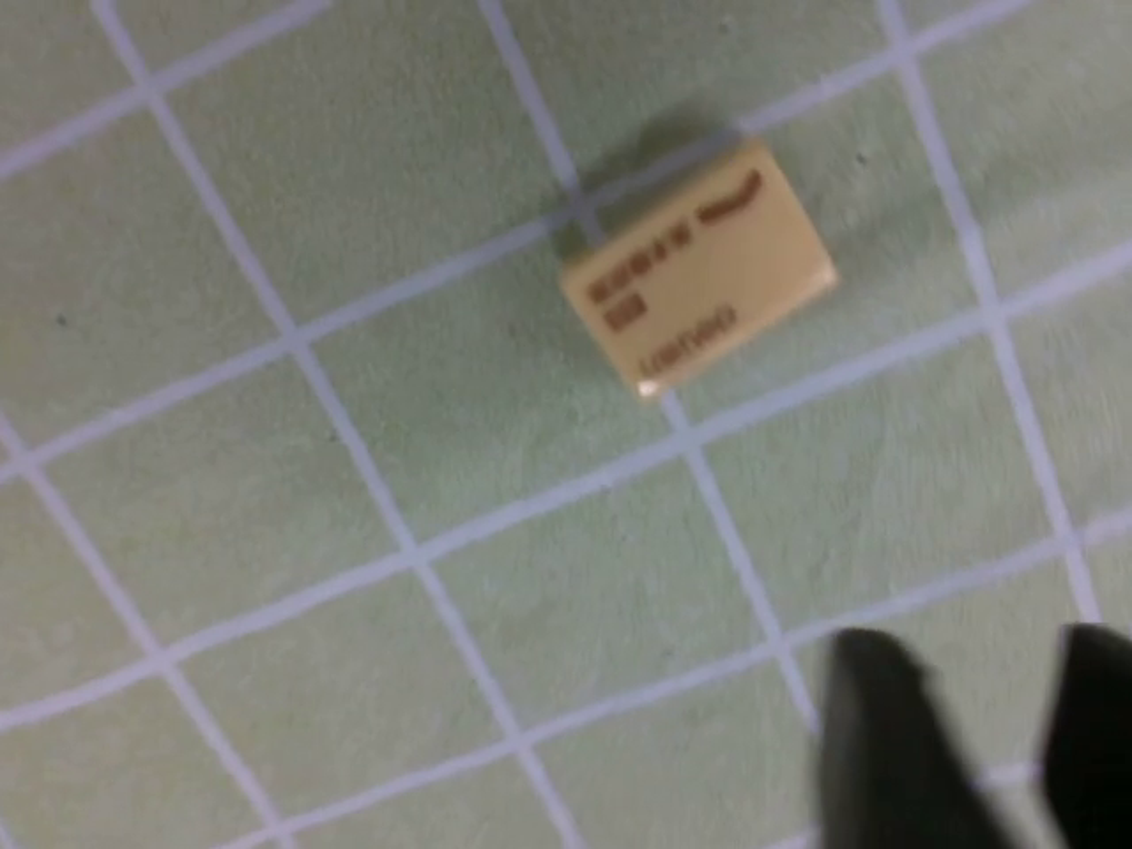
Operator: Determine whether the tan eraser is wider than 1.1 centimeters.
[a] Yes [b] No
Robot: a
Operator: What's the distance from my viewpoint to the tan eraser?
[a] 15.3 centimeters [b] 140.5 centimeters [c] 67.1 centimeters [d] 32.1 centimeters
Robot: a
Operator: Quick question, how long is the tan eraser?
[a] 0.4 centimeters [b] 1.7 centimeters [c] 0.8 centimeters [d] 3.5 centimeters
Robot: d
